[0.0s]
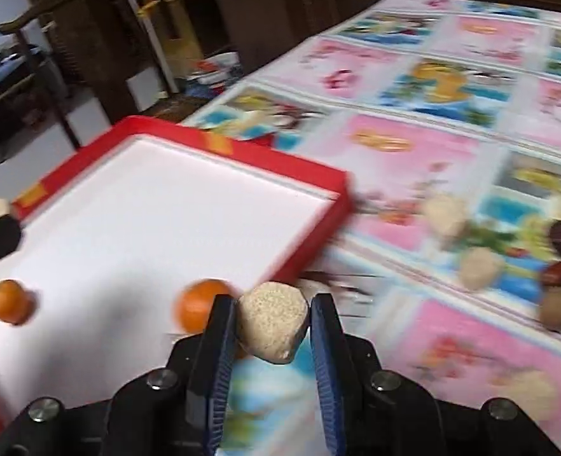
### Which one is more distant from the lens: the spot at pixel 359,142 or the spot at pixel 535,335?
The spot at pixel 359,142

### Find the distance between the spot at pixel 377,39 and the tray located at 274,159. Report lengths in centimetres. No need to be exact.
30 centimeters

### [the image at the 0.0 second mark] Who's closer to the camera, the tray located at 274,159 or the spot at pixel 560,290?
The spot at pixel 560,290

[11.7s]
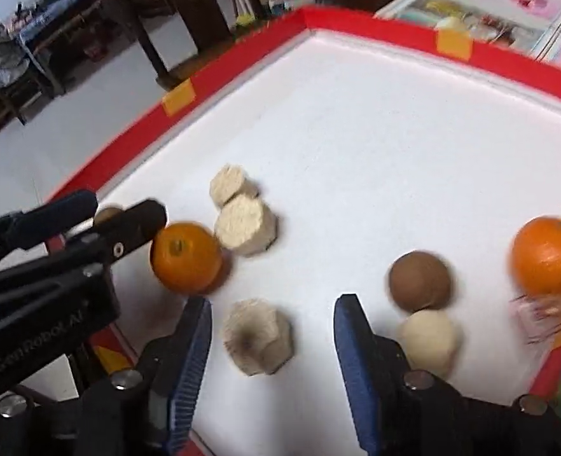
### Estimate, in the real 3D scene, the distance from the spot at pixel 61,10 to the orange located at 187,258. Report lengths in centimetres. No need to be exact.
369 centimeters

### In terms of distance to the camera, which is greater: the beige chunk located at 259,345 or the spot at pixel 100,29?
The spot at pixel 100,29

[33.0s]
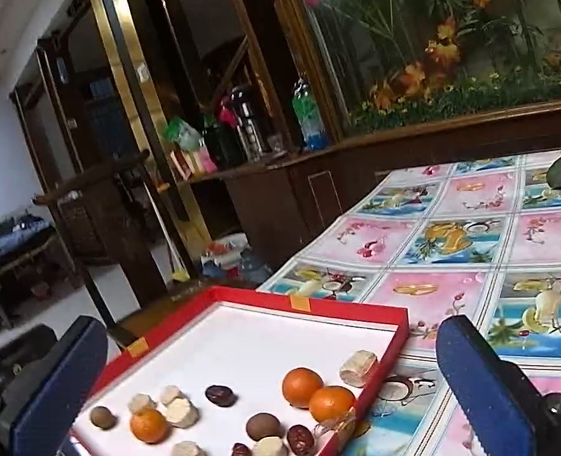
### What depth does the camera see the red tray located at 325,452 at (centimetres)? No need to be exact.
22 centimeters

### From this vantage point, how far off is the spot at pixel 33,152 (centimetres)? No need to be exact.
429 centimeters

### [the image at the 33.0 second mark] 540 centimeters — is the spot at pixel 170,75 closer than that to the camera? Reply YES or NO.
YES

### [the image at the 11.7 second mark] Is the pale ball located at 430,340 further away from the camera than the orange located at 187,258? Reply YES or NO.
NO

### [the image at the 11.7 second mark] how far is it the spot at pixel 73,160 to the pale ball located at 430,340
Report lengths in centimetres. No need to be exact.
232 centimeters

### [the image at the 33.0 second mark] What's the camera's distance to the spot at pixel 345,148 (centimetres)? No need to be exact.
161 centimeters

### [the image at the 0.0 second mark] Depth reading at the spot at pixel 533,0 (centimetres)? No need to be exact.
84 centimeters

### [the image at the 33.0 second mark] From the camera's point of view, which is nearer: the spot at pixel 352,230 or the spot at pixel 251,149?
The spot at pixel 352,230

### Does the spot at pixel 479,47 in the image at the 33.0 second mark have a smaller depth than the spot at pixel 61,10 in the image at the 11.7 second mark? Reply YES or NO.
YES

